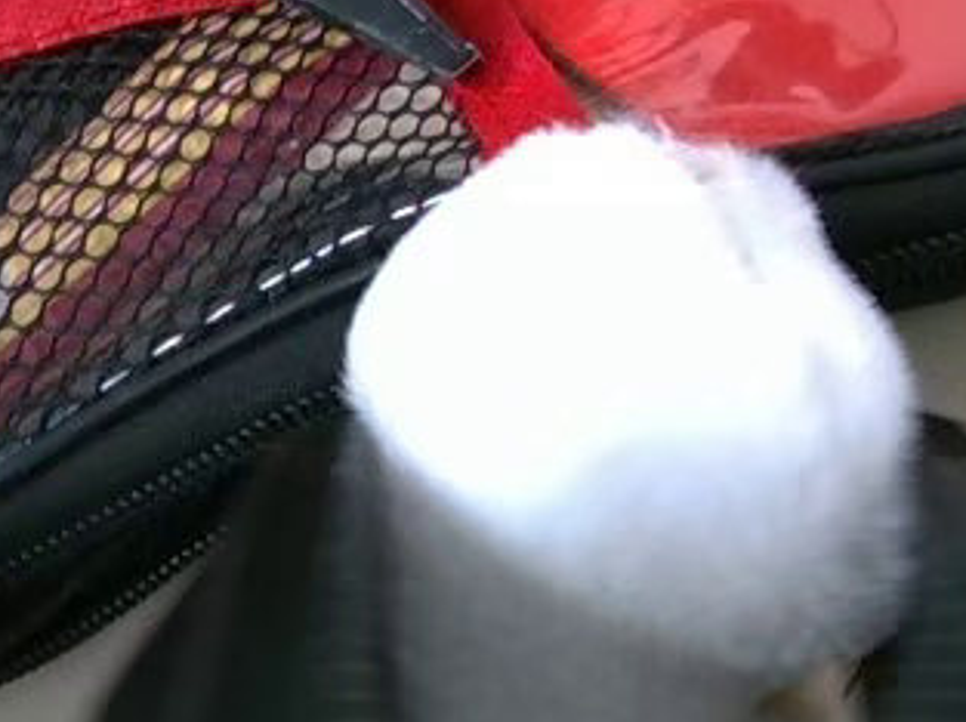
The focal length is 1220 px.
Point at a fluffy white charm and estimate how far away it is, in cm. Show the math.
Position in the image: (637, 402)
Edge pixels: (392, 569), (900, 600)
Span in pixels = sqrt((900 - 392)^2 + (600 - 569)^2) = 509 px
Real span ≈ 3.2 cm
Distance = focal length * real span / span in pixels = 1220 * 3.2 / 509 = 7.7 cm
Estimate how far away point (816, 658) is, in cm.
7.6
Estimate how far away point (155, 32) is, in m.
0.141
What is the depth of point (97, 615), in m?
0.140
